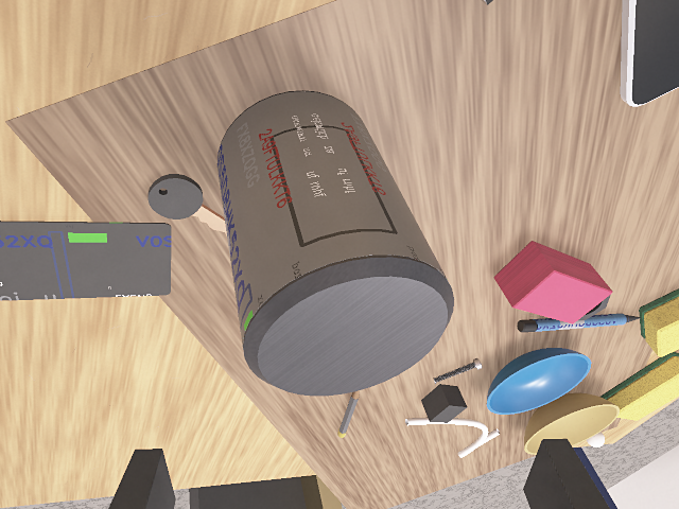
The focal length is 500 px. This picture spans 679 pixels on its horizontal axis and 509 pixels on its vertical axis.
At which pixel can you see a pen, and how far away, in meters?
(557, 325), 0.413 meters

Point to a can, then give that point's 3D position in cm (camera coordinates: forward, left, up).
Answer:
[324, 250], at (14.9, 0.5, 0.1)

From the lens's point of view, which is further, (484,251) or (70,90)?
(484,251)

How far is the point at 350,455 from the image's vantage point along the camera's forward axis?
52.1 cm

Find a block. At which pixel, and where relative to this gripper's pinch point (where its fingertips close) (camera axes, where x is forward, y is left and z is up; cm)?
(552, 283), offset (20.4, -13.5, 3.4)

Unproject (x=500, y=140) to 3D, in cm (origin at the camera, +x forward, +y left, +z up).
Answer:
(26.8, -8.6, 6.1)

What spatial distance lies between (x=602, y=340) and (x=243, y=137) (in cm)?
41.7

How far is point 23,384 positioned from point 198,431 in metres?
0.141

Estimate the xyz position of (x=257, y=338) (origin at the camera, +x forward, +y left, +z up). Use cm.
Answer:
(15.6, 2.5, -2.6)

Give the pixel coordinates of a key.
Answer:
(181, 200)

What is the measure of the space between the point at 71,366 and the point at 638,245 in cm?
40.2

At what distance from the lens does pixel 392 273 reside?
0.488 ft

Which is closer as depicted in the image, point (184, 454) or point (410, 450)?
point (184, 454)

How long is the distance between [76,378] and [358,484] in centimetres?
37.8

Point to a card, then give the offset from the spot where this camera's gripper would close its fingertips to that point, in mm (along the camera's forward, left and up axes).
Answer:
(84, 260), offset (132, 133, 50)

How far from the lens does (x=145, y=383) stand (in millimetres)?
344

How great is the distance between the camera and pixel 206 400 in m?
0.378

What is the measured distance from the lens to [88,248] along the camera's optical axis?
0.250 meters

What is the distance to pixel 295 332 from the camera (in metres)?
0.156

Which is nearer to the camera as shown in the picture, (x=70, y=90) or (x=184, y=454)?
(x=70, y=90)

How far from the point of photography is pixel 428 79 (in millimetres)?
231

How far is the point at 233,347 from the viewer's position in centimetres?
33.9

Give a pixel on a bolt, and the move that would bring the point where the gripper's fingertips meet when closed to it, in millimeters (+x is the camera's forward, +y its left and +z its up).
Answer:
(459, 370), offset (311, -100, -48)
